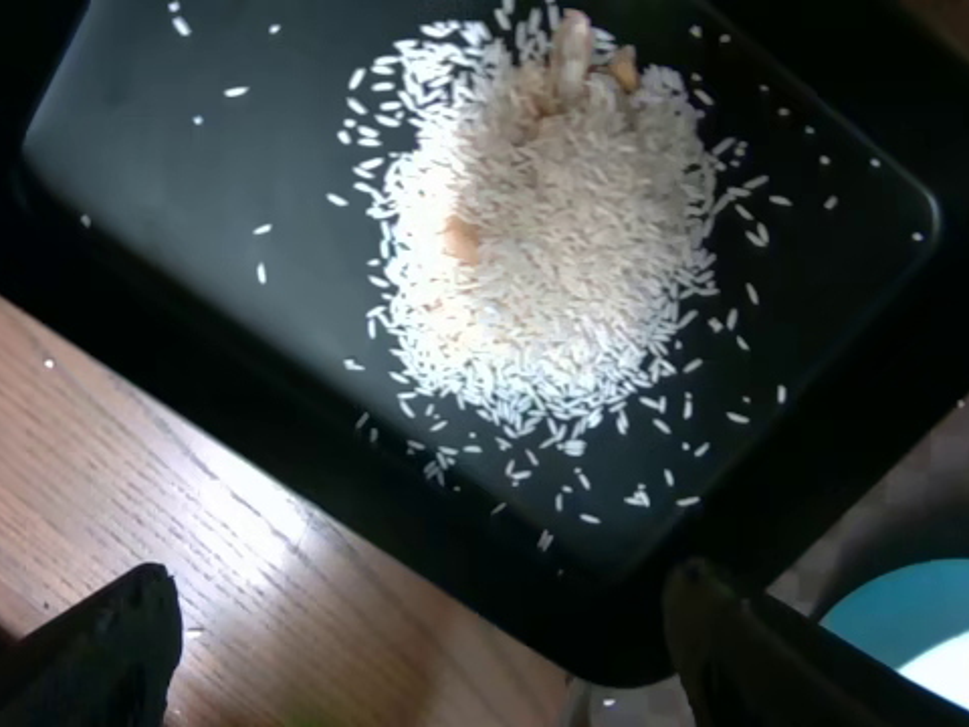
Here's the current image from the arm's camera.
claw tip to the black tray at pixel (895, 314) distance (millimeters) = 187
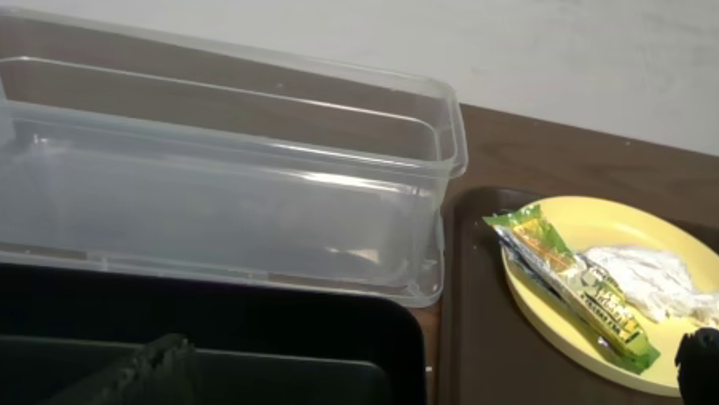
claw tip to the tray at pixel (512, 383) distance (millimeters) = 216
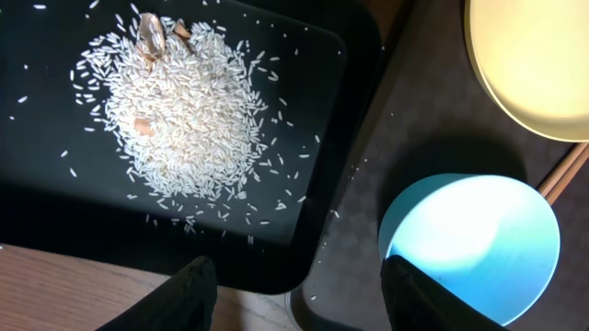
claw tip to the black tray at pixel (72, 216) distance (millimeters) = 198
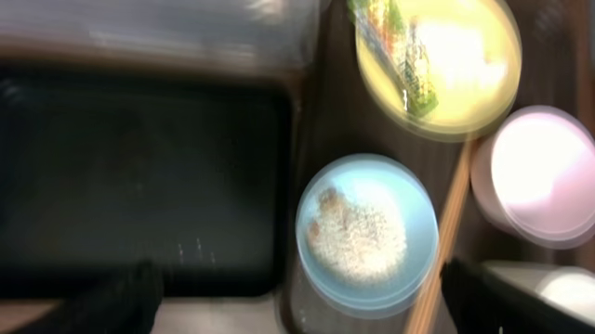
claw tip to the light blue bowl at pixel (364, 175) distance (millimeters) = 203
